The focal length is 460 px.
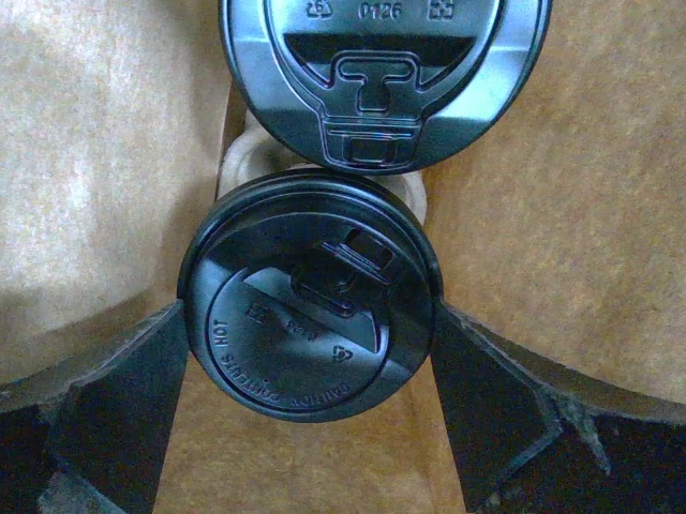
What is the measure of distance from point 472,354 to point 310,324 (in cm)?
5.1

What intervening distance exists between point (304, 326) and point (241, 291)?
0.86 inches

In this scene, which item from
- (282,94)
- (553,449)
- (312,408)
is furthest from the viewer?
(312,408)

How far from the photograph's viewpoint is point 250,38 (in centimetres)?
11.3

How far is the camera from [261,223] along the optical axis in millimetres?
131

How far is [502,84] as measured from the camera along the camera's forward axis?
0.379ft

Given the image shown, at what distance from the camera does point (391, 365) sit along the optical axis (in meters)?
0.146

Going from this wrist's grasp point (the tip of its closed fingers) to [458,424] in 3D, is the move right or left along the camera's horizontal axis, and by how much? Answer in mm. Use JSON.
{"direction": "right", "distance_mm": 41}

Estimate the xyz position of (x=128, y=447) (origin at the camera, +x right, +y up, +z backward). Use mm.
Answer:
(-46, -41, -96)

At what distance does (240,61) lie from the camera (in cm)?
11.6

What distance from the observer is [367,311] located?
0.140m

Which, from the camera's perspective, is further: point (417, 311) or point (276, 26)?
point (417, 311)

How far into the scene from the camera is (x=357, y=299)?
0.139 m

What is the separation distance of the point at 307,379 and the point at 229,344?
1.06 inches

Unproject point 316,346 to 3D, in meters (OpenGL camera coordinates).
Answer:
(-0.008, -0.028, -0.143)

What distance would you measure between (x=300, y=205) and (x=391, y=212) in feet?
0.087

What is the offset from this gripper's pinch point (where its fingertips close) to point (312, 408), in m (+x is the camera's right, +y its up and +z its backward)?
(0.001, -0.032, 0.000)

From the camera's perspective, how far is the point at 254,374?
14.6cm

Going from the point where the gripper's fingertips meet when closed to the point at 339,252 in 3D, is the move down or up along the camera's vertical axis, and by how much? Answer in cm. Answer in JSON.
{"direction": "up", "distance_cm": 1.9}

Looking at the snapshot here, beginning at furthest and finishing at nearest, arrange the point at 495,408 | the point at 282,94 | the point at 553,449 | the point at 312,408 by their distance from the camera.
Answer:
the point at 312,408
the point at 282,94
the point at 495,408
the point at 553,449

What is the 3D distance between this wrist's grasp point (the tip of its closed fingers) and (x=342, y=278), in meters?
0.020

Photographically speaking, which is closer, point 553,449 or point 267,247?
point 553,449

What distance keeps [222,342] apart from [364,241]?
55mm

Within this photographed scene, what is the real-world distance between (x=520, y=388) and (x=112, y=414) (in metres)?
0.078

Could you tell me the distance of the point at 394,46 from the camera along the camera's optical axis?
0.369 feet

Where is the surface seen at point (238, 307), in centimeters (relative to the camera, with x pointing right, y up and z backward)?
(-3.2, -1.6, -14.0)

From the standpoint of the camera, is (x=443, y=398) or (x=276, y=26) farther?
(x=443, y=398)
